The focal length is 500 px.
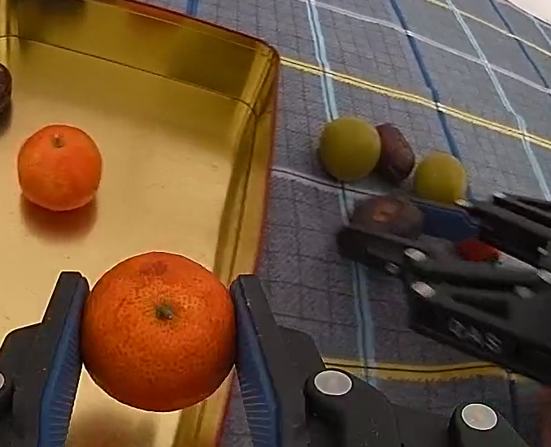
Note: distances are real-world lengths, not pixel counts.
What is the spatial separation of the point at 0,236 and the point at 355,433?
19.1 cm

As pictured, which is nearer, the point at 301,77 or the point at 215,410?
the point at 215,410

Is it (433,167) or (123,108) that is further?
(433,167)

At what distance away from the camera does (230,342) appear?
0.109 metres

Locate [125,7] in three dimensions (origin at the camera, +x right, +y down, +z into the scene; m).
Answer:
(-0.082, -0.122, 0.254)

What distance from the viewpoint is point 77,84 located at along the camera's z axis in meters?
0.268

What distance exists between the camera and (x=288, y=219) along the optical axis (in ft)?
0.880

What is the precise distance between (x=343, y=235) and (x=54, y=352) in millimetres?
188

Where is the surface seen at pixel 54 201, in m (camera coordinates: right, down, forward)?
(-0.096, -0.008, 0.204)

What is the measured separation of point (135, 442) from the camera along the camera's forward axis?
0.179 m

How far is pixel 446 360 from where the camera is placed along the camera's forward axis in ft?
0.831

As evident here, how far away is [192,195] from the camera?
10.02 inches

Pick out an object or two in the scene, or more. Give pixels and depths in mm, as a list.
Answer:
- gold-lined red toffee tin (236, 62): 282 mm

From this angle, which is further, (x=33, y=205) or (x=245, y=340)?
(x=33, y=205)

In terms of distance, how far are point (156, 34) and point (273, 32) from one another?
5.01 inches

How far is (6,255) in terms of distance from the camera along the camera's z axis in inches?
7.82

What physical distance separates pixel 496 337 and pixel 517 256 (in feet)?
0.291

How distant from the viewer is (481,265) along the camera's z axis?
20.3cm
